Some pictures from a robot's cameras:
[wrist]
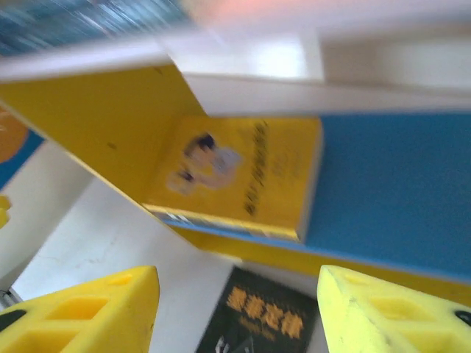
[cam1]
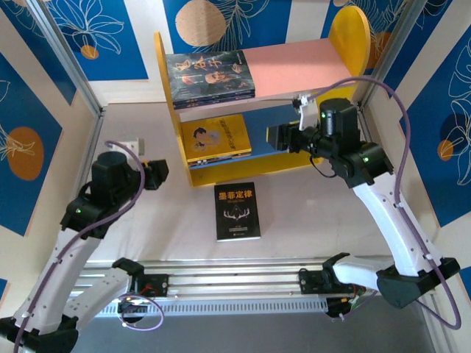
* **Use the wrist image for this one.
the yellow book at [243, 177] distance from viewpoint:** 34.5 cm
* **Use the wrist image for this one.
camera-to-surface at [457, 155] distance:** 30.6 cm
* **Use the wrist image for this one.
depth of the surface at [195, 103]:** 47.4 cm
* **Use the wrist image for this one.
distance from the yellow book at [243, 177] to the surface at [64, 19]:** 24.0 cm
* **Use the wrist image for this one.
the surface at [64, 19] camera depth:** 13.7 cm
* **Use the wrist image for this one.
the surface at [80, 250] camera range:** 63.9 cm
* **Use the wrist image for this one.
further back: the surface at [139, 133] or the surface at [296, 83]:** The surface at [296, 83]
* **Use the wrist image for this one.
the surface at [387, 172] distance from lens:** 32.6 cm
